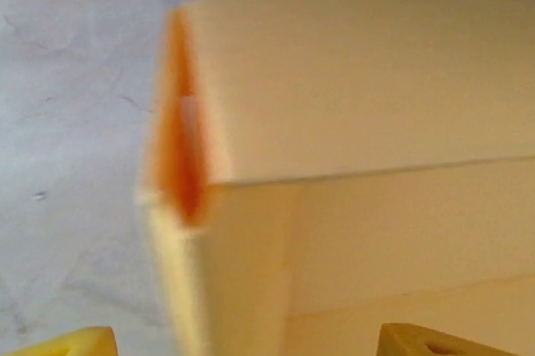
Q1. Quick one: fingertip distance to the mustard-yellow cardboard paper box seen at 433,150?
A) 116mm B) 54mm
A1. B

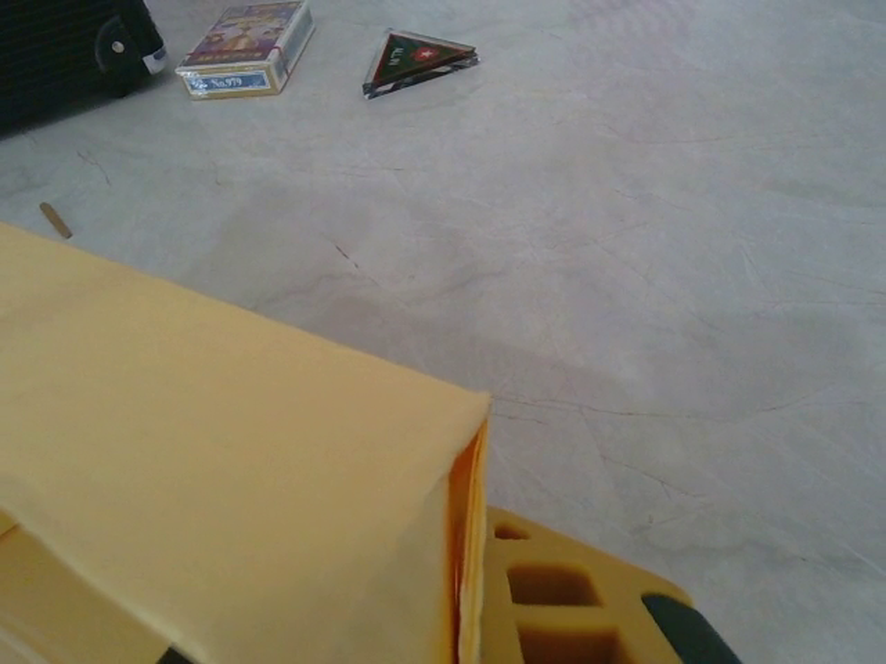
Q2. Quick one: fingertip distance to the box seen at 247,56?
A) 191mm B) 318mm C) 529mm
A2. B

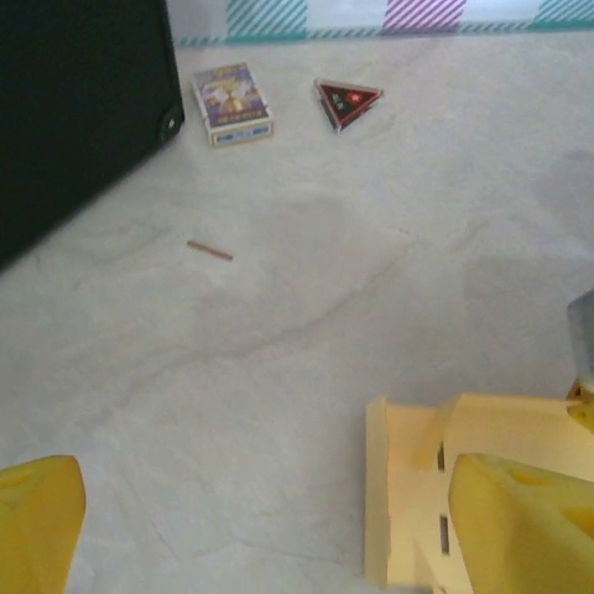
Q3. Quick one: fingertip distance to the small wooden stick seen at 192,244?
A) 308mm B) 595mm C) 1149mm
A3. A

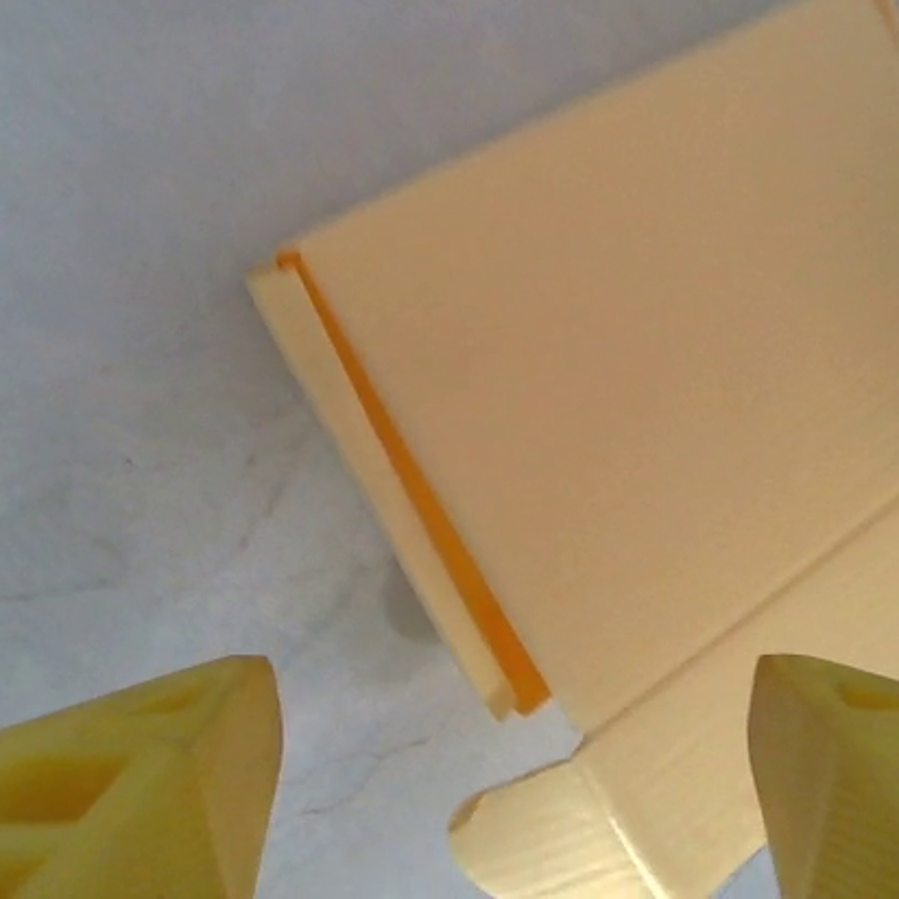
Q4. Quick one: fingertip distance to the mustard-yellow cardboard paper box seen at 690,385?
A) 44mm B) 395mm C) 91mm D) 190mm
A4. C

